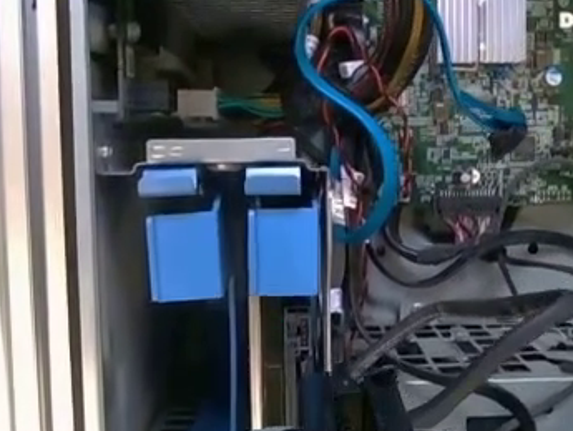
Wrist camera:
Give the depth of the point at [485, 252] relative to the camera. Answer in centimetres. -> 32.8 centimetres
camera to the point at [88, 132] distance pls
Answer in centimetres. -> 18.4 centimetres
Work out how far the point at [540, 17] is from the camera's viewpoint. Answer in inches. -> 12.7 inches
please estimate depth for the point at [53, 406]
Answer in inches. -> 14.2 inches
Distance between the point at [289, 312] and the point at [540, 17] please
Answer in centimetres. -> 21.6 centimetres
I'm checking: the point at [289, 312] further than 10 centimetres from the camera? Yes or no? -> yes
